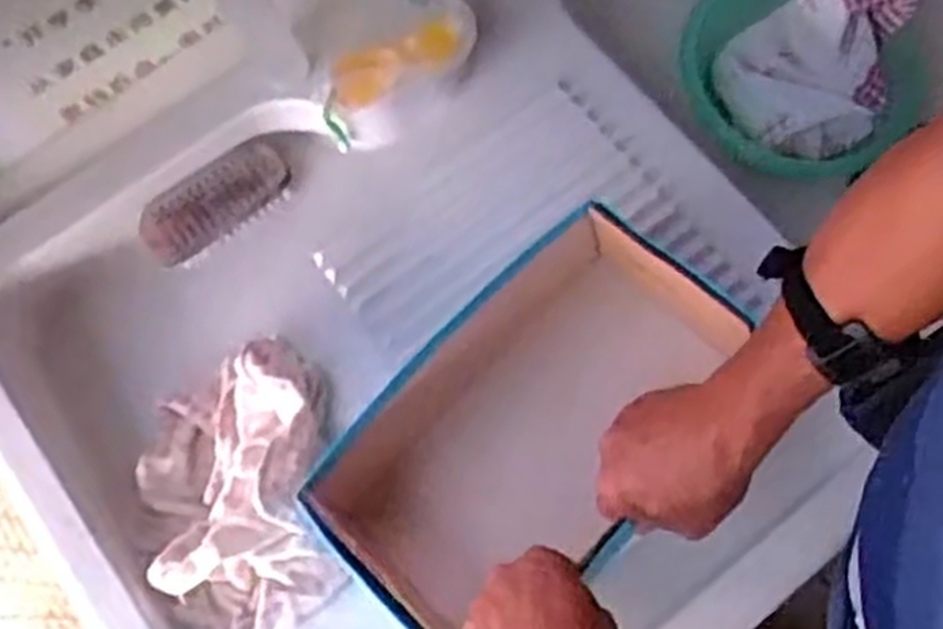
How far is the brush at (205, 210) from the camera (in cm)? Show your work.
Opposite edges: (144, 245), (282, 156)
True size parallel to the image plane ≈ 13.2 cm
Size in pixels = sqrt((282 - 144)^2 + (245 - 156)^2) = 164 px
Focal length ≈ 1020 px
Depth = focal length * true size / size in pixels = 1020 * 13.2 / 164 = 82.1 cm
